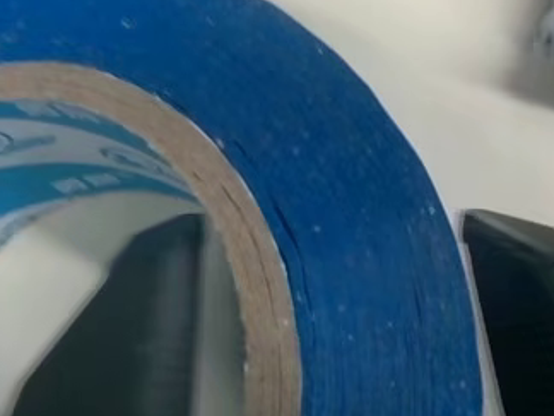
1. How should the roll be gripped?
By its rim, without crushing the core.
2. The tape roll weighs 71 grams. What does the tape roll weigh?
71 grams.
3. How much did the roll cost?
Can't tell from the photo.
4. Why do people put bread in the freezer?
Freezing keeps it from going stale or moldy for longer.
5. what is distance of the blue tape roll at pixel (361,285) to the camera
About 0.079 meters.
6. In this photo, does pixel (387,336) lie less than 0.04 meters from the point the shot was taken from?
nope
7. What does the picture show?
A close-up of a roll of blue tape with a brown cardboard core on a pale surface, with dark gripper fingers at the edges.
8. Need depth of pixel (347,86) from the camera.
0.088 meters, roughly.
